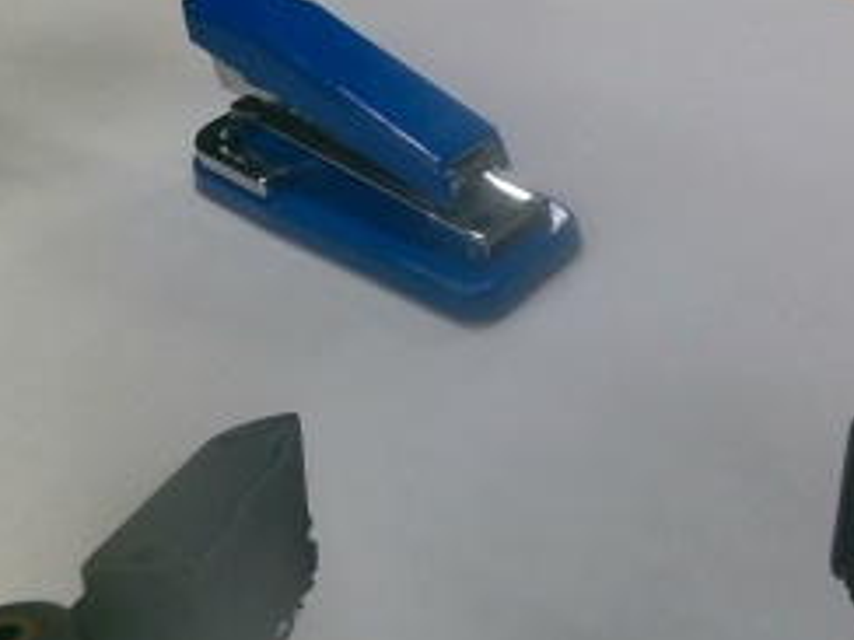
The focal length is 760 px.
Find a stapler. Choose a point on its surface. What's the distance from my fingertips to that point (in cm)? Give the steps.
Where the fingertips would meet: pixel (563, 456), depth ≈ 11.2 cm
Stapler: pixel (348, 155), depth ≈ 22.0 cm
Ahead = object depth − fingertip depth = 22.0 − 11.2 = 10.8 cm
Right of the fingertips ≈ -5.4 cm
Down from the fingertips ≈ -8.1 cm
Total distance = √(ahead² + right² + down²) = √(10.8² + (-5.4)² + (-8.1)²) = 14.5 cm
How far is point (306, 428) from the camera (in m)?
0.183
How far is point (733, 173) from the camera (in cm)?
24.4
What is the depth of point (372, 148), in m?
0.202
